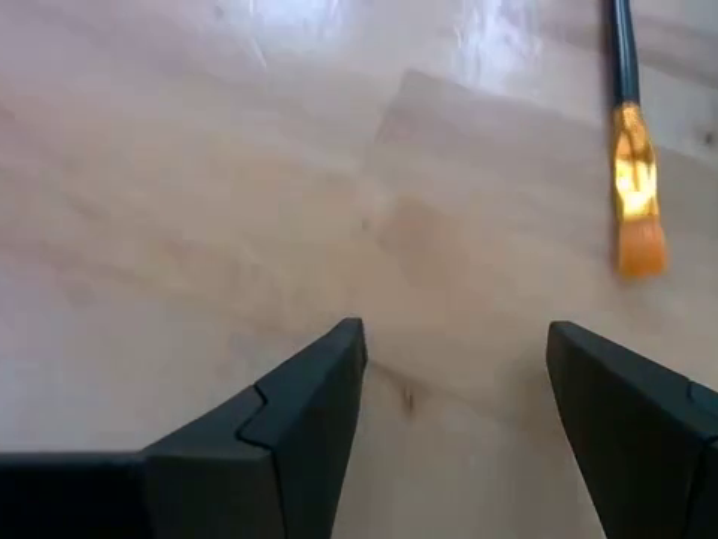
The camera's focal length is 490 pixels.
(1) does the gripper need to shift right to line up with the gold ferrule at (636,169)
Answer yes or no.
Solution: yes
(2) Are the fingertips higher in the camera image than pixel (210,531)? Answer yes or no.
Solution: Yes.
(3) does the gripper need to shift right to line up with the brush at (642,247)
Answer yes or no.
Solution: yes
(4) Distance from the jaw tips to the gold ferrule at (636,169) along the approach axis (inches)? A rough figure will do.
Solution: I'd say 1 in.
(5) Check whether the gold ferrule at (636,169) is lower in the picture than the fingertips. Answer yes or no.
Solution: No.
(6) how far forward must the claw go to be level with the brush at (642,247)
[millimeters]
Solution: Roughly 16 mm ahead of the tips.
